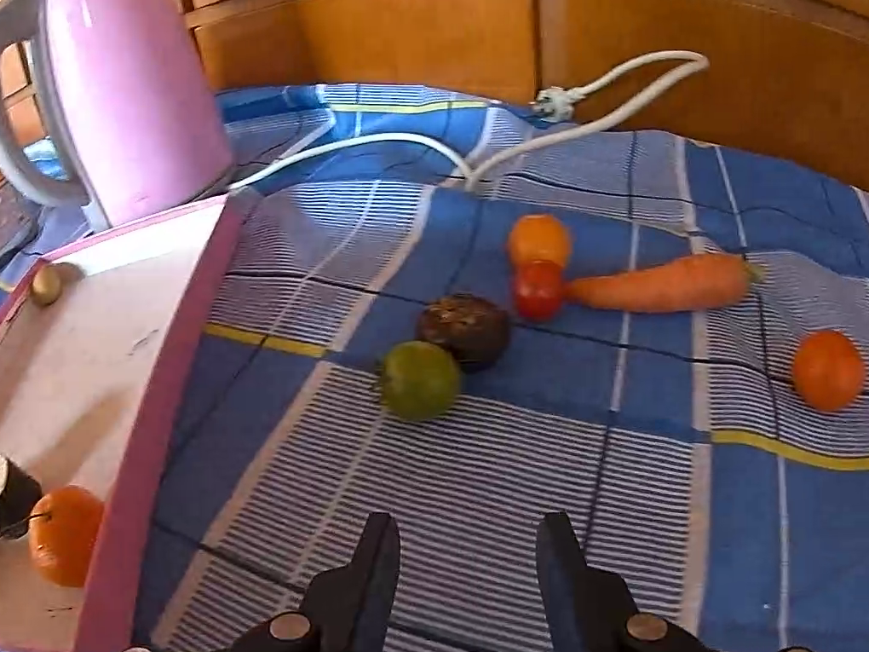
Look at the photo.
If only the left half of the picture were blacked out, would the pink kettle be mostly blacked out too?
Yes.
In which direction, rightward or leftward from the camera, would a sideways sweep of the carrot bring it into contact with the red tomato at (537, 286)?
Leftward.
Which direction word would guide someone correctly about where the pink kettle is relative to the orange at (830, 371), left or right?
Left.
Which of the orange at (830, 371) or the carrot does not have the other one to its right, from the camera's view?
The orange.
